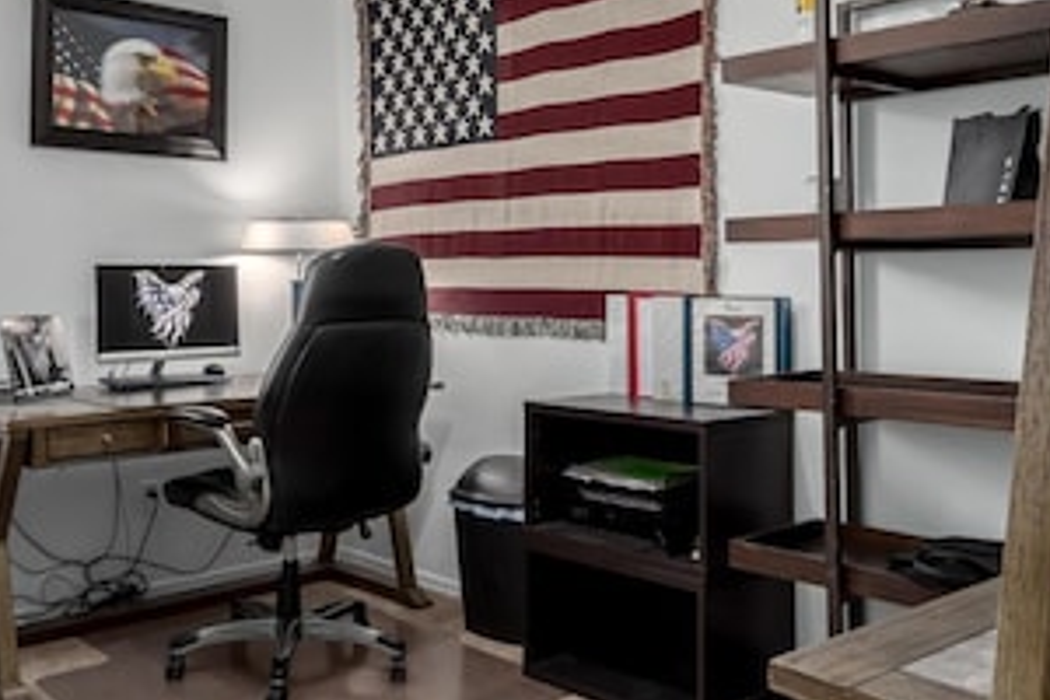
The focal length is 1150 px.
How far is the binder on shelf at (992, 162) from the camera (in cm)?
238.1
